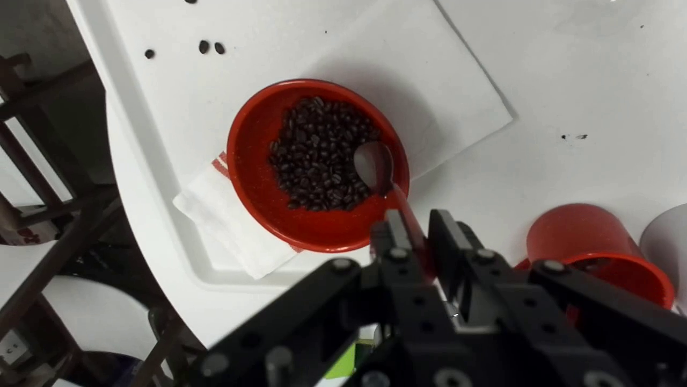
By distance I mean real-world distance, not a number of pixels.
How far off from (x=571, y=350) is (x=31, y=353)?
64.02 inches

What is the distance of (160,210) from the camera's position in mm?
457

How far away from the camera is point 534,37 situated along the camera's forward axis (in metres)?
0.29

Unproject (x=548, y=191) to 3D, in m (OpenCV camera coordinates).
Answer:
(0.180, -0.002, 0.347)

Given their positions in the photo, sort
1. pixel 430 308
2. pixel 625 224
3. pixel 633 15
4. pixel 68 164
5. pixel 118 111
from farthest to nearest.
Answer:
pixel 68 164
pixel 118 111
pixel 625 224
pixel 633 15
pixel 430 308

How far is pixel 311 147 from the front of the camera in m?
0.37

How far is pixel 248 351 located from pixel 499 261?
8.3 cm

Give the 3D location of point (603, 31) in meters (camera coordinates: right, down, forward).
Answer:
(0.185, -0.115, 0.280)

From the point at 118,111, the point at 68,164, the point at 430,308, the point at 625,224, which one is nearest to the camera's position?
the point at 430,308

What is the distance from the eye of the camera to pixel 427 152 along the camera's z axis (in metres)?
0.35

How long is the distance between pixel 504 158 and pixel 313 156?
17.1cm

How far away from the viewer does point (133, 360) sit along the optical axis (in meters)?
1.55

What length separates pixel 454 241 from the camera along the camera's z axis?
140 millimetres

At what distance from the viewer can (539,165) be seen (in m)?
0.34

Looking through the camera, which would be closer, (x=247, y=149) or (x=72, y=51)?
(x=247, y=149)

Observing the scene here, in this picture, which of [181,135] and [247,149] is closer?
[247,149]

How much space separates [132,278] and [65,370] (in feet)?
1.40

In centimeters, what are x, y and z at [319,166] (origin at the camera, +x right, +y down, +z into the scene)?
(-2.3, -2.6, 37.3)

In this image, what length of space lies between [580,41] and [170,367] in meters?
1.31

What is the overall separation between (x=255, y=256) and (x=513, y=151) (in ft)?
0.98

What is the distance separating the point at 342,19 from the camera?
32.4 centimetres

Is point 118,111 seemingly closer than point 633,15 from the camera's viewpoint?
No

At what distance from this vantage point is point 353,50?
33.0cm
